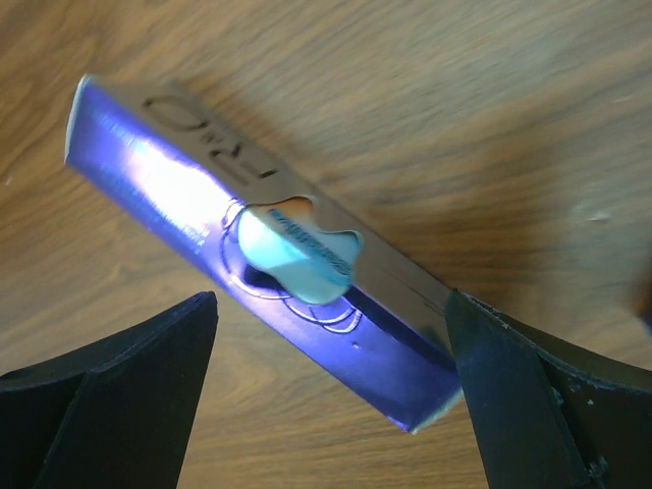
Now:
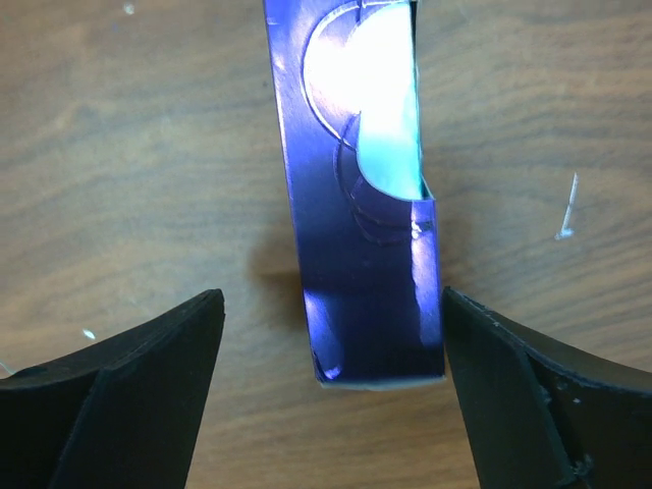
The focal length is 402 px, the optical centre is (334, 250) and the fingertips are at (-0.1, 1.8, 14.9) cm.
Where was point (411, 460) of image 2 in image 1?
out of view
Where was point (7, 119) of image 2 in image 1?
[84, 276]
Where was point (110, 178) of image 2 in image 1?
[144, 308]
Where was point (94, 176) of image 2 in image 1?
[134, 306]
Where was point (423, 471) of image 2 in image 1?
out of view
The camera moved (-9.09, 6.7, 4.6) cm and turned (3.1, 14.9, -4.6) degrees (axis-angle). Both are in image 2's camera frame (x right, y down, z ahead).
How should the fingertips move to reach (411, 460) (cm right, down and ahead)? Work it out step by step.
Same point in image 1: out of view, so can't triangulate
Estimated depth: about 18.2 cm
Right of the camera = (x - centre x) * depth / focal length = (411 - 334) * 18.2 / 402 = 3.5 cm
Down from the camera = (y - centre y) * depth / focal length = (460 - 250) * 18.2 / 402 = 9.5 cm
Offset = (right, down, depth) - fingertips = (3.5, 9.5, 18.2) - (-0.1, 1.8, 14.9) = (3.6, 7.7, 3.3) cm
Is that point where the fingertips would close? no
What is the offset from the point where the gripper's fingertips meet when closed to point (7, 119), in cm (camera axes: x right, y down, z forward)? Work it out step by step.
Same point in image 1: (84, 276)
Lens distortion: small
Corrected for the turn = (84, 276) rotated by (-3.1, -14.9, 4.6) degrees = (-98, 277)
Disparity in y = 277 - 119 = 158 px
Pixels from centre = 277 - 250 = 27 px
Depth = (focal length * move down - pixels from centre * move ahead) / disparity = (402 * 6.7 - 27 * 4.6) / 158 = (2693.4 - 124.2) / 158 = 2569.2 / 158 = 16.3 cm
Right of the camera: about -13.4 cm
Down from the camera: about -5.4 cm
Offset = (right, down, depth) - fingertips = (-13.4, -5.4, 16.3) - (-0.1, 1.8, 14.9) = (-13.3, -7.2, 1.4) cm
Is that point where the fingertips would close? no
